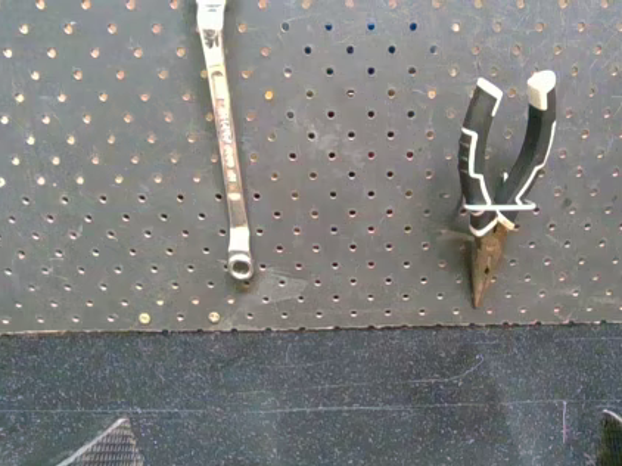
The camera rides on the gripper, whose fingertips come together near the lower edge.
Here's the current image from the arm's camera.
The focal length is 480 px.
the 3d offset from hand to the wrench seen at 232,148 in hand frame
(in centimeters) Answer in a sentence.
It needs 9.4 cm to the left, 0.6 cm up and 23.1 cm forward.
